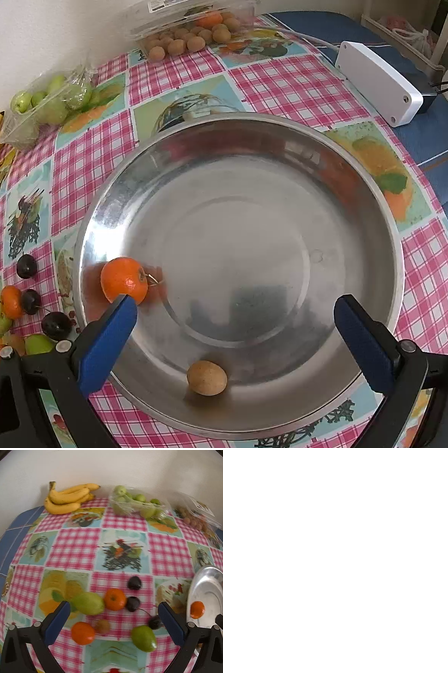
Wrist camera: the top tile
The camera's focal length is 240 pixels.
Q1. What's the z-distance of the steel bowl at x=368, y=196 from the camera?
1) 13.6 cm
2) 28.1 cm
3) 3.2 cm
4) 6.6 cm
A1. 1) 13.6 cm

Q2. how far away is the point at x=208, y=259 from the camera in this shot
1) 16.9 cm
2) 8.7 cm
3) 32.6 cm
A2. 1) 16.9 cm

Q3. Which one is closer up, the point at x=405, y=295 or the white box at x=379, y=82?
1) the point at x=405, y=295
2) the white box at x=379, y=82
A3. 1) the point at x=405, y=295

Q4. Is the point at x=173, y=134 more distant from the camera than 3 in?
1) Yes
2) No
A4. 1) Yes

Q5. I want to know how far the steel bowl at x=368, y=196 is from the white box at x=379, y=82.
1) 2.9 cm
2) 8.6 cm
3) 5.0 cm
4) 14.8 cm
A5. 4) 14.8 cm

